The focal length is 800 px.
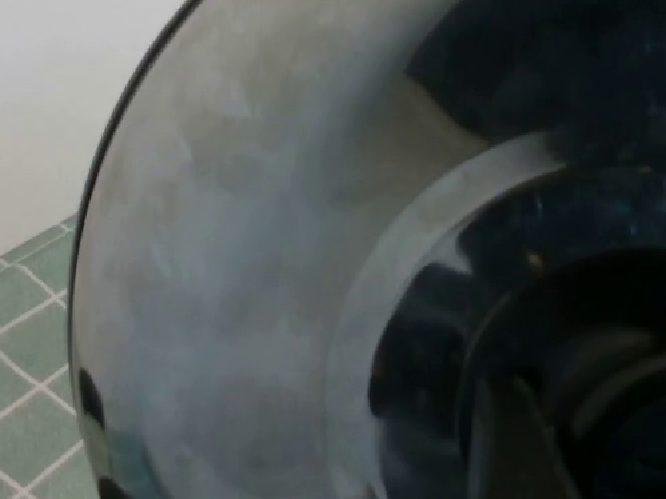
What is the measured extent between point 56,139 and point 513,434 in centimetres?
48.9

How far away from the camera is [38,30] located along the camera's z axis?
1.503ft

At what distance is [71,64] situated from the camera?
50.0 centimetres

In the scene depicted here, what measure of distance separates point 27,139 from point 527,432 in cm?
47.0

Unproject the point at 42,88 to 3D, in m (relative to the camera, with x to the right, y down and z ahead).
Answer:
(-0.175, -0.097, 0.488)

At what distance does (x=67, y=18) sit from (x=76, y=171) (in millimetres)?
128

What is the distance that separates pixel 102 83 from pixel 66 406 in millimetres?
213

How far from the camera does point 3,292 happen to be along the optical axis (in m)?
0.53

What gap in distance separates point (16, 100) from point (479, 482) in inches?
17.86

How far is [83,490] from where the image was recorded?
43.2 cm

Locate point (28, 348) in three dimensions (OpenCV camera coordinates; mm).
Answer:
(-185, 60, 496)

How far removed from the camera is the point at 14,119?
18.96 inches

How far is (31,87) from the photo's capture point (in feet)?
1.57

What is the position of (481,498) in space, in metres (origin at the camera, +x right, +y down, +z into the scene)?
(0.015, 0.024, 0.080)

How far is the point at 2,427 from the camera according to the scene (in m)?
0.45

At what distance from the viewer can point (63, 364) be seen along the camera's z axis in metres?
0.49

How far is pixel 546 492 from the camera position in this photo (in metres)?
0.08
